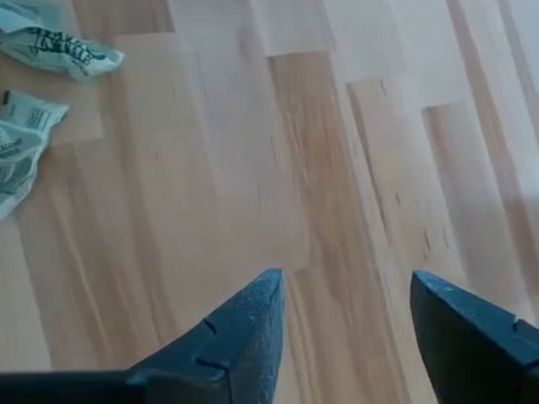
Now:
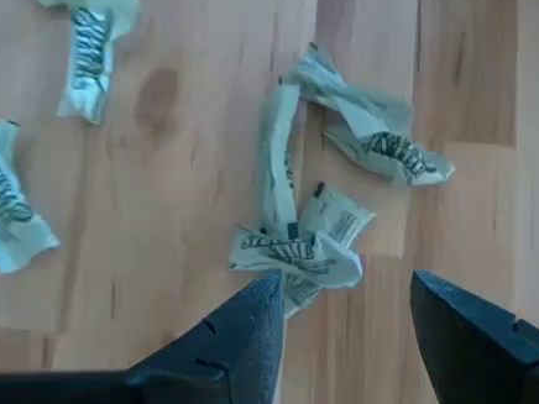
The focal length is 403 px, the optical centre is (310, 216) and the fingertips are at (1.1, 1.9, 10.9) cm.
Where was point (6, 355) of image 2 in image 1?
out of view
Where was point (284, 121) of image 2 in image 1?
out of view
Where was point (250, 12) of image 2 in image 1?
out of view
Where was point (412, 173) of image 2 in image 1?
[81, 62]
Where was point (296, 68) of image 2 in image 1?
out of view
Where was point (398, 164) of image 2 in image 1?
[67, 57]
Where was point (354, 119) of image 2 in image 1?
out of view
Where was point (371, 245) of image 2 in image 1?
[74, 133]
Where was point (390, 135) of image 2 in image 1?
[49, 32]
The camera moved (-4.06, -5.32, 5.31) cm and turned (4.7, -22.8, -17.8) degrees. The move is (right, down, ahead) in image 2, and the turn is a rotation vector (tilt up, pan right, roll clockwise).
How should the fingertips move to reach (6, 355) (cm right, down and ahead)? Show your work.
In image 1: out of view, so can't triangulate
Depth ≈ 16.0 cm
Right of the camera ≈ -12.3 cm
Down from the camera ≈ 5.6 cm
From the fingertips = (right, down, depth) - fingertips = (-12.3, 5.6, 16.0) - (1.1, 1.9, 10.9) = (-13.4, 3.7, 5.1) cm
Would closing now pinch that exact spot? no
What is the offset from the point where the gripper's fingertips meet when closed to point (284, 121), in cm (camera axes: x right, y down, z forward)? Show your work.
In image 1: out of view, so can't triangulate
Depth ≈ 15.5 cm
Right of the camera = (x - centre x) * depth / focal length = (284 - 310) * 15.5 / 403 = -1.0 cm
Down from the camera = (y - centre y) * depth / focal length = (121 - 216) * 15.5 / 403 = -3.7 cm
From the fingertips = (right, down, depth) - fingertips = (-1.0, -3.7, 15.5) - (1.1, 1.9, 10.9) = (-2.1, -5.6, 4.6) cm
Would closing now pinch that exact spot? no
